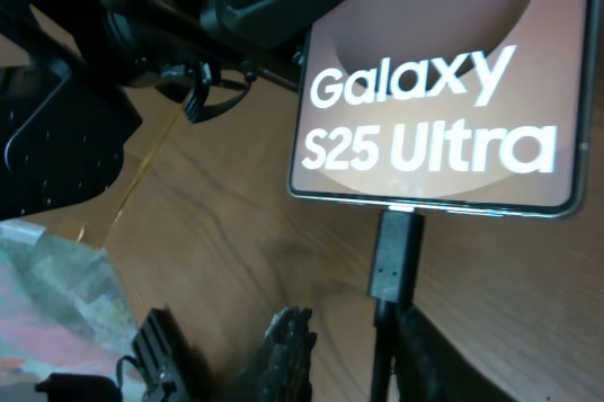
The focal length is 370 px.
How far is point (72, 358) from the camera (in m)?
0.86
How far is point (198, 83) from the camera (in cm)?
14.8
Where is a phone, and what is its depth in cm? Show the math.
Location: (446, 83)
Edges: (301, 88), (590, 111)
Apparent size = √((590 − 301)² + (111 − 88)²) = 290 px
Physical size ≈ 7.4 cm
Depth = focal length × physical size / apparent size = 370 × 7.4 / 290 = 9.4 cm
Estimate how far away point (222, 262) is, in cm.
47.6
